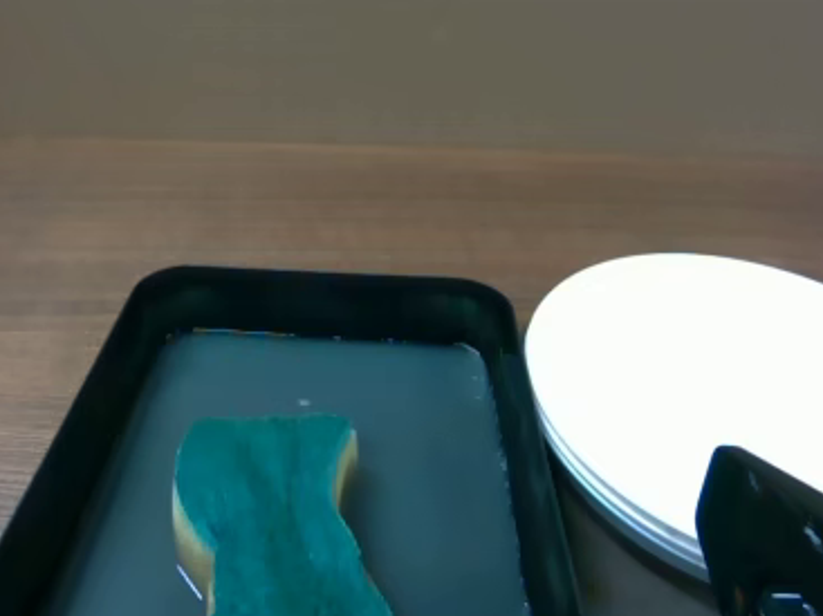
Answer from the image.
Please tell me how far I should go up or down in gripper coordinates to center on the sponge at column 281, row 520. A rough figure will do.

Go 129 millimetres down.

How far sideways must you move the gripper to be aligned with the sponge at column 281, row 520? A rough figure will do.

19 millimetres to the left or so.

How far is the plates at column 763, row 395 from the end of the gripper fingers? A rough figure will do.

It's 308 millimetres.

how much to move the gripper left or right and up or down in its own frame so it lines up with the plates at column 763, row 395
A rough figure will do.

It's 195 millimetres to the right and 140 millimetres down in the gripper's frame.

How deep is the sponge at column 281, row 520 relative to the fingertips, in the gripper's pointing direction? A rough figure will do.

Still 111 millimetres.

